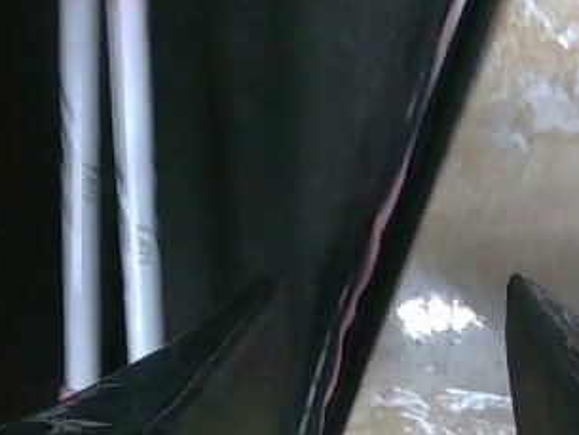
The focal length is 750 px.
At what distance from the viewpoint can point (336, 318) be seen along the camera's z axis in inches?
6.92

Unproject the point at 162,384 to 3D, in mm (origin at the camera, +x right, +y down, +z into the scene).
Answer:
(-15, 20, 93)

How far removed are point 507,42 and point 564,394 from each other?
74 millimetres

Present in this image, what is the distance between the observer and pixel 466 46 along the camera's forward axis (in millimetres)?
144

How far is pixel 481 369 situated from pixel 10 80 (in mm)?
129

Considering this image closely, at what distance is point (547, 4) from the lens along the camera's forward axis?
133mm

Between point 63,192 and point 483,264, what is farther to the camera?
point 63,192

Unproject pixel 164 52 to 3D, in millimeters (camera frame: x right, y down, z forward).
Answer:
(-27, -37, 171)

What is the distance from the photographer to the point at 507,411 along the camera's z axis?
15.8 centimetres

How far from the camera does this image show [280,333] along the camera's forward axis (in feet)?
0.468

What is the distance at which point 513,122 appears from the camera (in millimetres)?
142

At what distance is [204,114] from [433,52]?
0.181 feet

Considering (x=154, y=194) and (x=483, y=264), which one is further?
(x=154, y=194)

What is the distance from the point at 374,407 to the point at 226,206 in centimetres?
5.9

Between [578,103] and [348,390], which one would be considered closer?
[578,103]

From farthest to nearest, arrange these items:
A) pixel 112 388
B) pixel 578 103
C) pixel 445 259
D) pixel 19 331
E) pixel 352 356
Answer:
pixel 19 331 → pixel 352 356 → pixel 445 259 → pixel 578 103 → pixel 112 388

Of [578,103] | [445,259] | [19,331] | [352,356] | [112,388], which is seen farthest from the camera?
[19,331]

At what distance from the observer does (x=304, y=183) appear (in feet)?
0.556

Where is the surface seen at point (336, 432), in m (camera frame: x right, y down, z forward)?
(0.012, 0.053, 0.187)

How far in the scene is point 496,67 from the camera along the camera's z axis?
142 millimetres

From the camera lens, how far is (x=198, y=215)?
18.0cm

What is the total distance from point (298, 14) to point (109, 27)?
43 mm

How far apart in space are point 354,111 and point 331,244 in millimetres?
31
